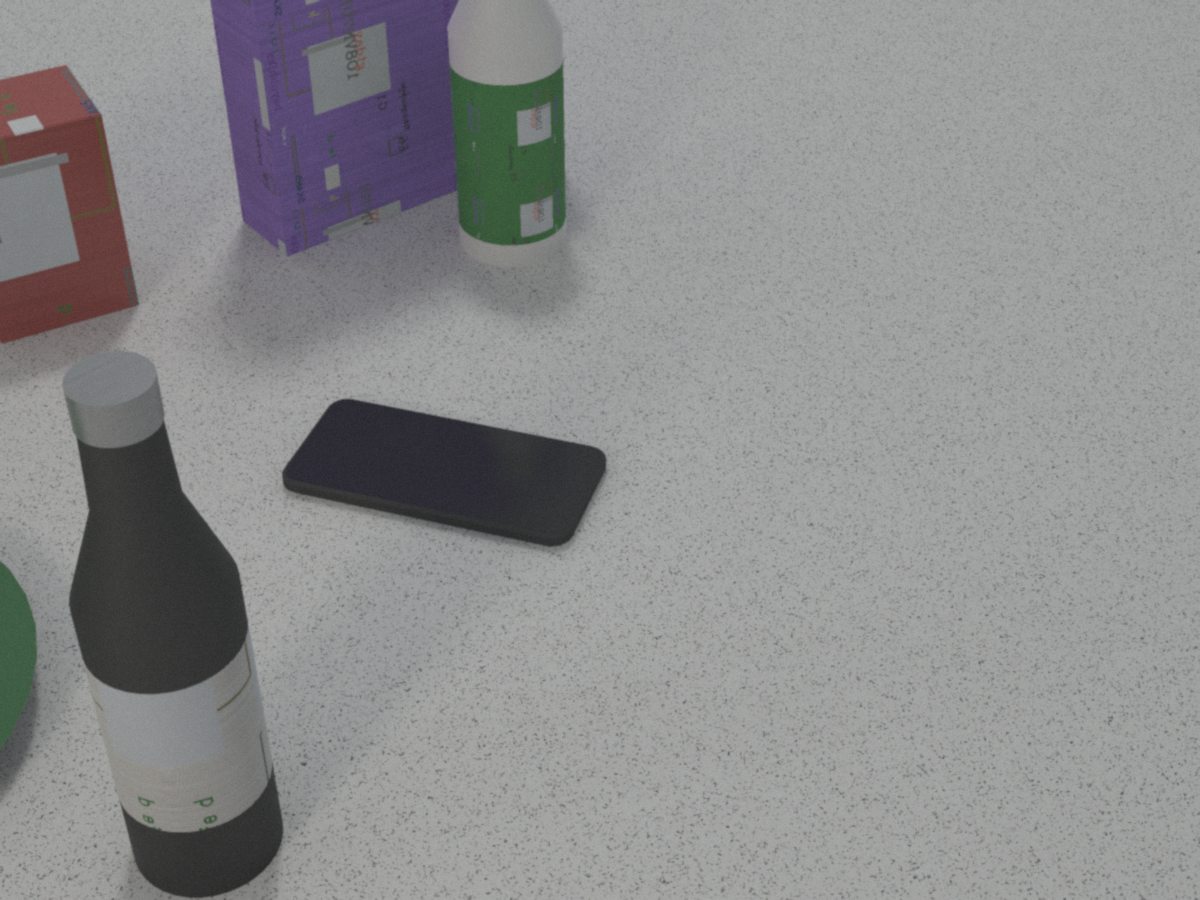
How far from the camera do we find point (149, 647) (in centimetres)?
61.1

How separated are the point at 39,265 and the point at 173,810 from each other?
416 millimetres

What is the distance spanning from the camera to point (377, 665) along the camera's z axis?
0.796m

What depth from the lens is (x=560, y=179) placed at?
1036mm

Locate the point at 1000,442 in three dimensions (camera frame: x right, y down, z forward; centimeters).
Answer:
(20.7, -0.4, 92.0)

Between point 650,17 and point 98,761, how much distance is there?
30.02 inches

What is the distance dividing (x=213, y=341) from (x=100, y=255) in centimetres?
7.8

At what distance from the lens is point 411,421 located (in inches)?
36.28

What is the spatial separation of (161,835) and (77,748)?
102 millimetres

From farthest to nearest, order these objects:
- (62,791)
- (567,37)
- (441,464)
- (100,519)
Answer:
1. (567,37)
2. (441,464)
3. (62,791)
4. (100,519)

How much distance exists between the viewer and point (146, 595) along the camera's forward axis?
60.5 cm

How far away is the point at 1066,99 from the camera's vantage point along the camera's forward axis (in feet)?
3.980

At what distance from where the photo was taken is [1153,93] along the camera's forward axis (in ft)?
4.002

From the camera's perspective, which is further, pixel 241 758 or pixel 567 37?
pixel 567 37

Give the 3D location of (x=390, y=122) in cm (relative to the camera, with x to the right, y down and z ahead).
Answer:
(-12.5, -19.5, 105.8)

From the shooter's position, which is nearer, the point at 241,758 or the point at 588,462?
the point at 241,758

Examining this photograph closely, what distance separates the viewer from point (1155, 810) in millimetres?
731
